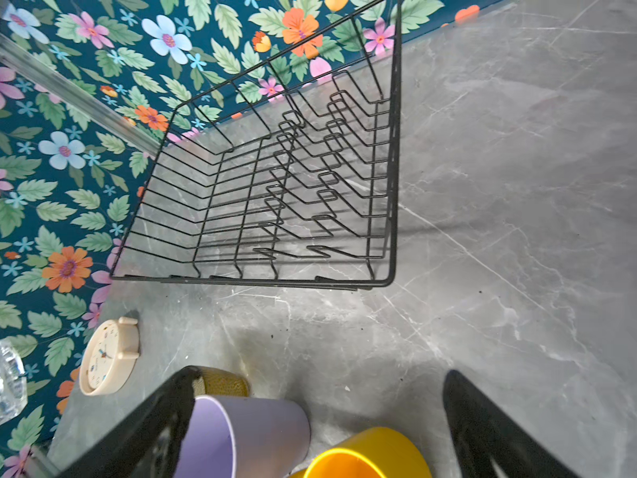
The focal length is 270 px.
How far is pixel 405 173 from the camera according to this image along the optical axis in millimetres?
352

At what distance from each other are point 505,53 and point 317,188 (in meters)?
0.293

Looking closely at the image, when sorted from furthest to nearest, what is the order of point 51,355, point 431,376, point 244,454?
1. point 51,355
2. point 431,376
3. point 244,454

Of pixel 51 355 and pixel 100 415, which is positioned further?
pixel 51 355

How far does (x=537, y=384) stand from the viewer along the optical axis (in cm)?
22.7

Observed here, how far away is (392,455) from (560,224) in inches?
9.55

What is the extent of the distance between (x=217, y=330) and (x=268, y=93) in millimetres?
476

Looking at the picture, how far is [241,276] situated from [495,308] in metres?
0.342

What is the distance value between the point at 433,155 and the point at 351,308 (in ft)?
0.679

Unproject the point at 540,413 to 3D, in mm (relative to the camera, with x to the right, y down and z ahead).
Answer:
(176, 131, 220)

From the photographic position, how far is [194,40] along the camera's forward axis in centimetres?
50.5

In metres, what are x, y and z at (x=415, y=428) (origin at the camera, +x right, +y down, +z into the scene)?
(0.091, 0.166, 0.258)

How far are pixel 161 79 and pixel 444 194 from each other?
0.653 meters

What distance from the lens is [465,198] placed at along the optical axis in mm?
304

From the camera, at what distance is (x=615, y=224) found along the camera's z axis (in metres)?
0.234

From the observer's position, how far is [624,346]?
0.687 feet

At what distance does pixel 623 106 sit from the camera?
25.9 centimetres

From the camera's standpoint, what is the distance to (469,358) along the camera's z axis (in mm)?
255

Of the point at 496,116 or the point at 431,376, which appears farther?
the point at 496,116

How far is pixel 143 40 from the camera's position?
1.704 feet

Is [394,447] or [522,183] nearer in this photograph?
[394,447]

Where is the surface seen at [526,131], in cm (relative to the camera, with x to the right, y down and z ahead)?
(22.8, -11.2, 29.6)

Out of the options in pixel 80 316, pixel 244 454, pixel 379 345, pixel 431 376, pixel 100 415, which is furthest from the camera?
pixel 80 316
